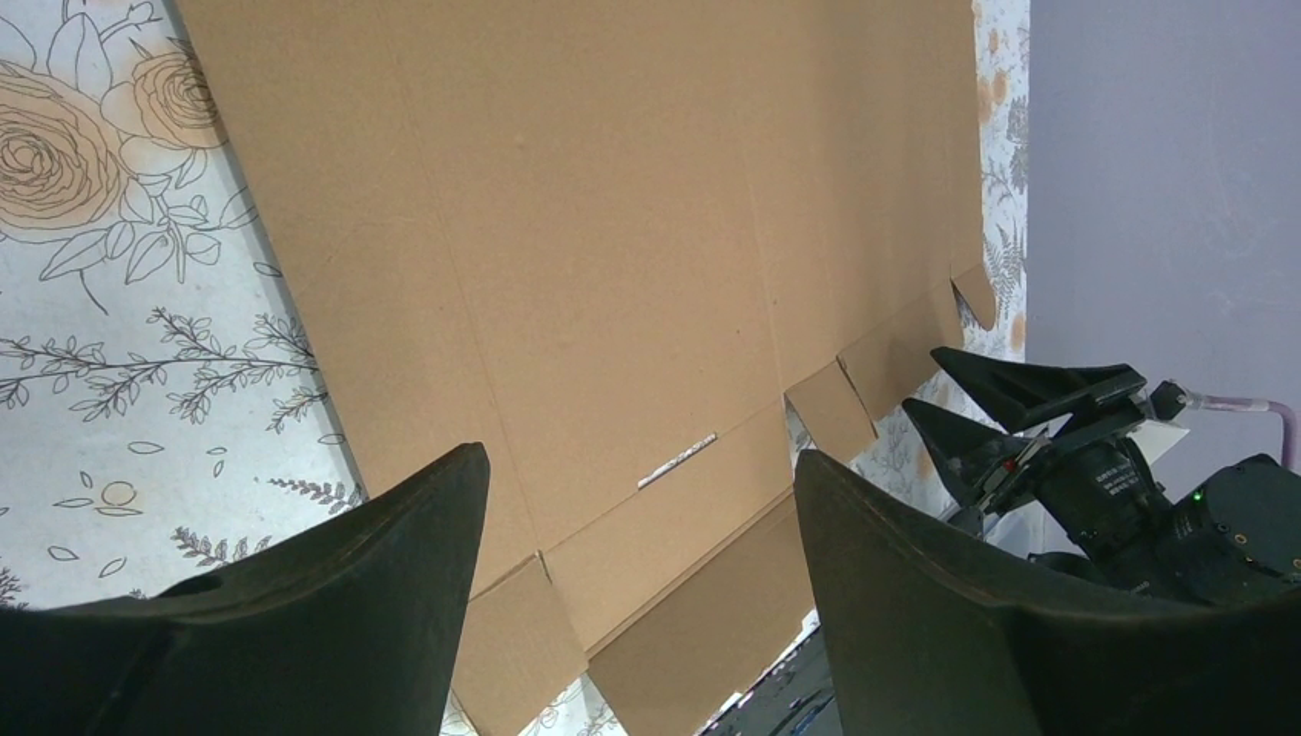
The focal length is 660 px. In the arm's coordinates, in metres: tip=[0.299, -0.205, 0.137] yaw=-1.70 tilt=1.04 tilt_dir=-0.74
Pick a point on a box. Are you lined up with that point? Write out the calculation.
Box: pixel (620, 206)
Where the gripper would land if it went straight down: (407, 404)
Offset right in the picture ≈ 0.100 m
Offset up in the picture ≈ 0.082 m
Picture right, in the arm's axes = (cos(yaw), sin(yaw)) = (cos(-1.70), sin(-1.70)) = (-0.129, -0.992)
Picture up, in the arm's axes = (-sin(yaw), cos(yaw)) = (0.992, -0.129)
Move = offset right × picture right + offset up × picture up = 0.100 × (-0.129, -0.992) + 0.082 × (0.992, -0.129) = (0.068, -0.110) m
Goal = tip + move = (0.299, -0.205) + (0.068, -0.110) = (0.367, -0.315) m
Length of the move = √(0.068² + (-0.110)²) = 0.129 m
Lined up (within 0.02 m)? 0.129 ≥ 0.02, so no
